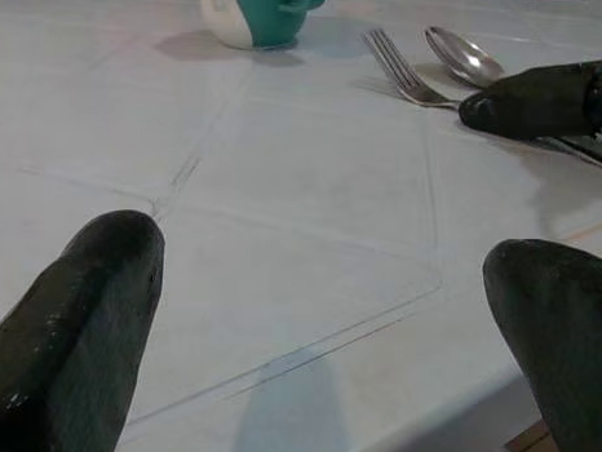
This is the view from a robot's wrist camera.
From the viewpoint of this photo, pixel (194, 444) is one hundred twenty-seven millimetres away.
Between pixel (96, 339) and pixel (207, 123), the one that comes first in depth is pixel (96, 339).
In the real scene, pixel (235, 412) and pixel (207, 123) are separated by one hundred seventy-five millimetres, point to point.
The camera's distance to pixel (407, 194) comes out to two hundred twenty-three millimetres.
The range from the camera to pixel (397, 277) is one hundred eighty-one millimetres.
The distance between the lens and pixel (235, 412) is one hundred thirty-five millimetres.
In camera coordinates, pixel (460, 116) has a depth of two hundred eighty-six millimetres.
Straight-line distance, pixel (96, 339) to pixel (460, 116): two hundred fifty-seven millimetres.
